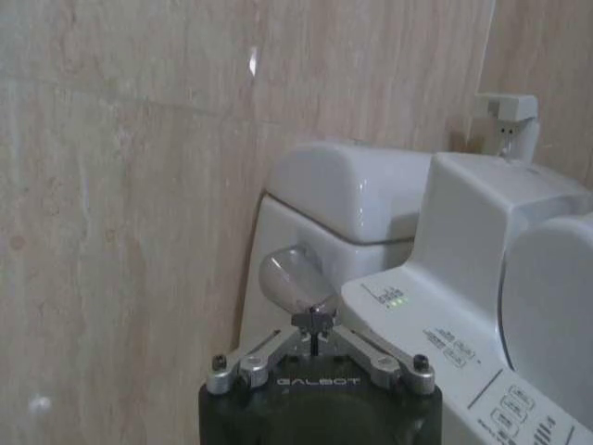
Give the depth of the surface at (443,306) relative to the camera. Roughly is fine.
Answer:
about 0.22 m
I need to know if the surface at (95,363) is closer than 0.8 m to the camera. Yes or no?
Answer:
yes
How much distance separates the camera from the surface at (521,418)? Roughly is fine.
Answer:
about 0.15 m
Depth to the surface at (574,123), please. Roughly is fine.
Answer:
about 0.67 m
